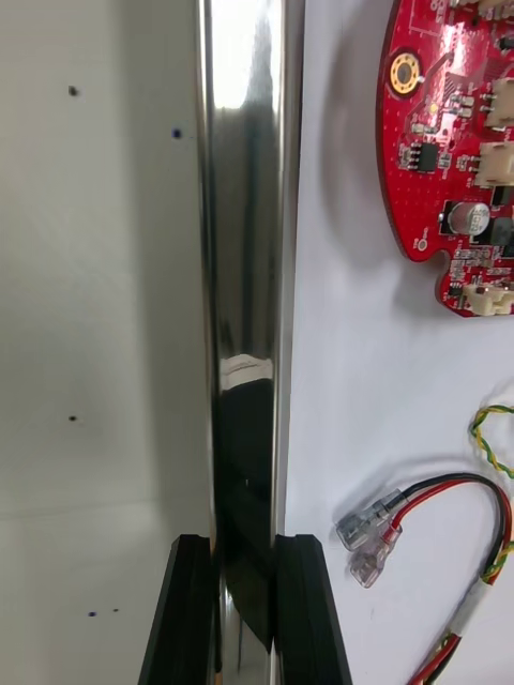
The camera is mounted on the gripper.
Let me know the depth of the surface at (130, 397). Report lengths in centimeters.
About 9 cm from the camera.

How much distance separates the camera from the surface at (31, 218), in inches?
Around 3 in.

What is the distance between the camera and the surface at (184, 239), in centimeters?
8 cm or so.

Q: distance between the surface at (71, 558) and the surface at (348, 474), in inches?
I get 3 in.

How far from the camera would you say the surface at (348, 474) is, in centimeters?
12 cm from the camera.

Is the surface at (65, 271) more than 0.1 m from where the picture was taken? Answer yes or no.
no

